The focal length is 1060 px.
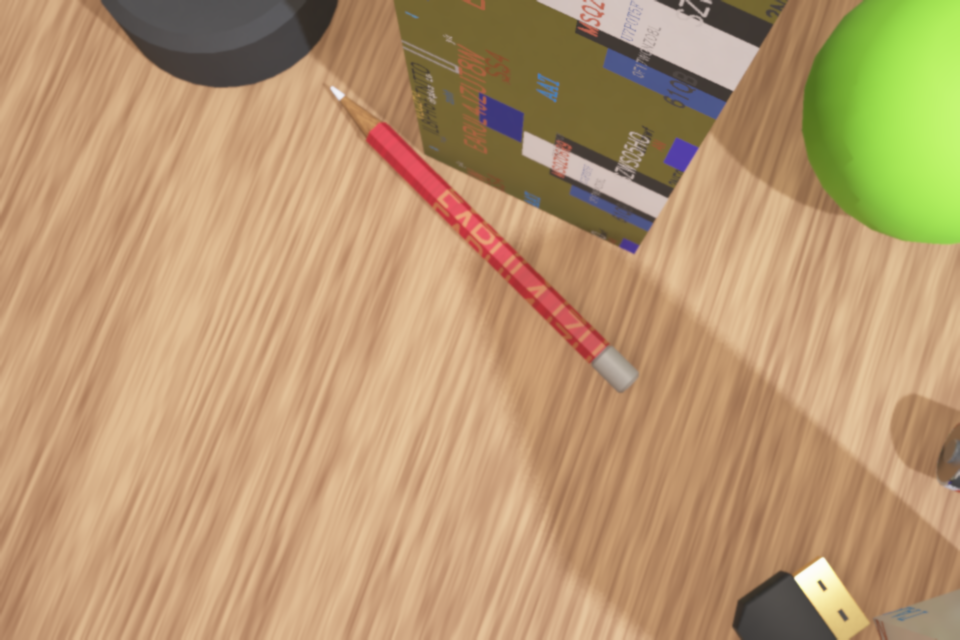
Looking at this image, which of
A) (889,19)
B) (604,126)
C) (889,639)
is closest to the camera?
(604,126)

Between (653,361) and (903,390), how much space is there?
0.076 m

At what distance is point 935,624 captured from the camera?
0.282 meters

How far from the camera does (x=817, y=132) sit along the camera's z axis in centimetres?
29.6

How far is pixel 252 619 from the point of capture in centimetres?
31.5

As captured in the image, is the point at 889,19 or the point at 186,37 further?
the point at 186,37

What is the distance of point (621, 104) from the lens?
0.739ft

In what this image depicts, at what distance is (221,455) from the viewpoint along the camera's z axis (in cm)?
32.3

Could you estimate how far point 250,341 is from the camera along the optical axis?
32.8cm

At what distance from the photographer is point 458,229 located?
32.7 centimetres

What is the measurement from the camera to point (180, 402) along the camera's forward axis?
12.80 inches

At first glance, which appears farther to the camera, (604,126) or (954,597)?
(954,597)

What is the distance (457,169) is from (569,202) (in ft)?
0.140

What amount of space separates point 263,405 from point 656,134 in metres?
0.155

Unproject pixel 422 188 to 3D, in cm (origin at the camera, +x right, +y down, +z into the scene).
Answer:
(-1.8, -4.0, 32.8)

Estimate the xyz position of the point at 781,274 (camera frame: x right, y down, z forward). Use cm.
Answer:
(9.3, -1.4, 33.0)

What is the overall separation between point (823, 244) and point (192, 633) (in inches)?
8.85
